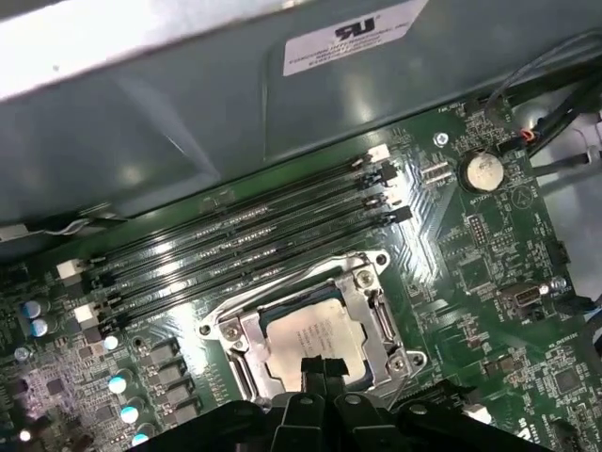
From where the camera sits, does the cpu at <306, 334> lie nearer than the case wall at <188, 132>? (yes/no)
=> no
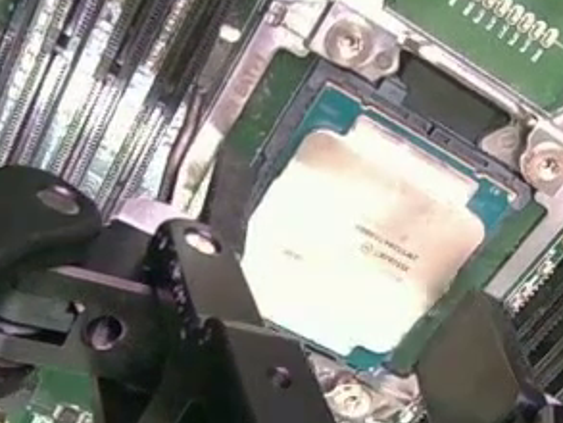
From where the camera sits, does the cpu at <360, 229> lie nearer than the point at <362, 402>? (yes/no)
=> yes
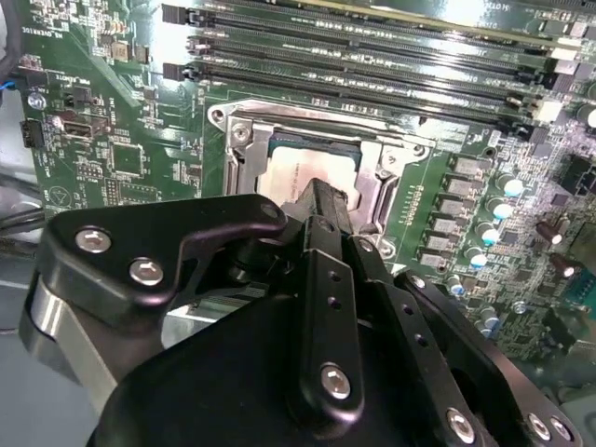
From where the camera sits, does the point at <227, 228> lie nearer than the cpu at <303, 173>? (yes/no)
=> yes
